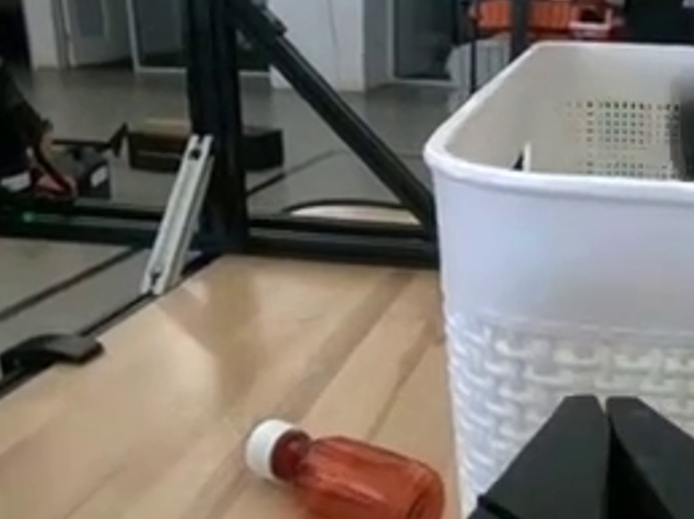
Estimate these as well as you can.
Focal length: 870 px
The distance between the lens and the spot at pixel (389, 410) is 52.2 cm.
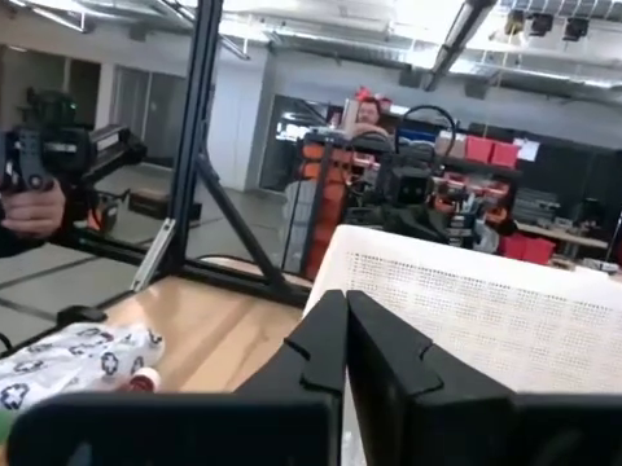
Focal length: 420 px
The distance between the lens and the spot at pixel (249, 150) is 487.3 cm.
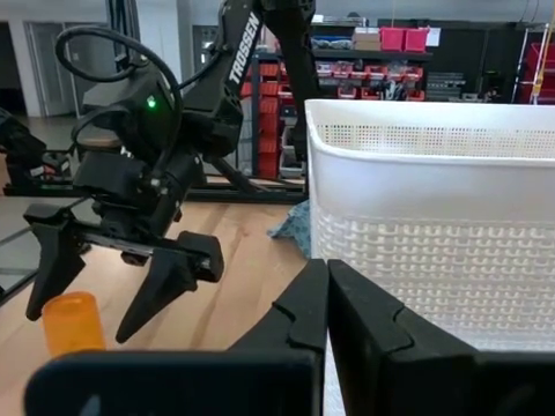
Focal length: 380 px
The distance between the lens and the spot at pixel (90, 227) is 34.6 cm.
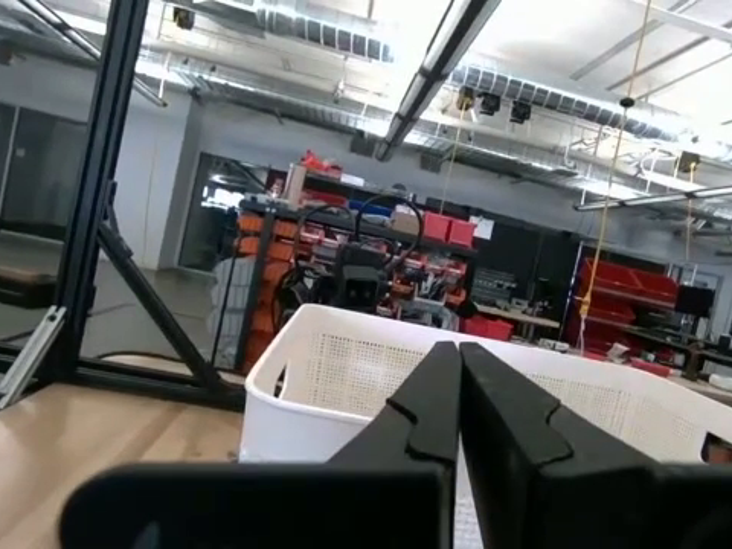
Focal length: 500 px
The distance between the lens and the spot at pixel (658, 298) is 409.4 cm.
